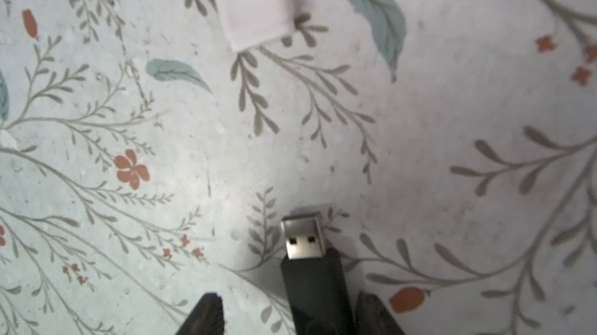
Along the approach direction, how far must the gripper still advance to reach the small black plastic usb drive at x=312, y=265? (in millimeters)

6

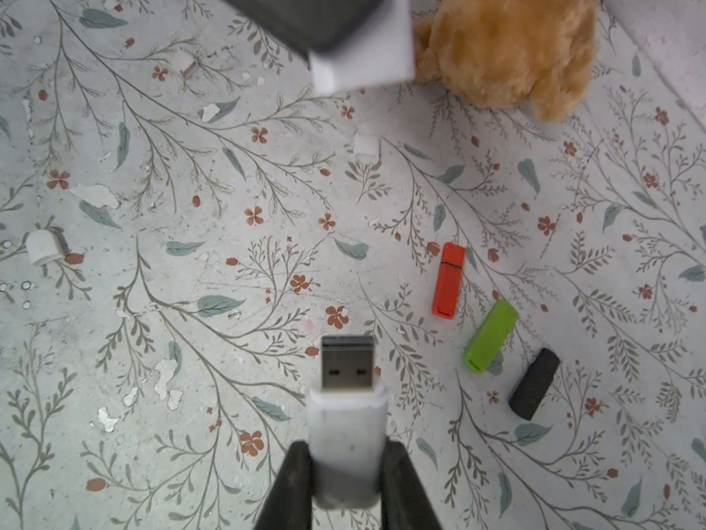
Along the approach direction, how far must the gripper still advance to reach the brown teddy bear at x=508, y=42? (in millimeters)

216

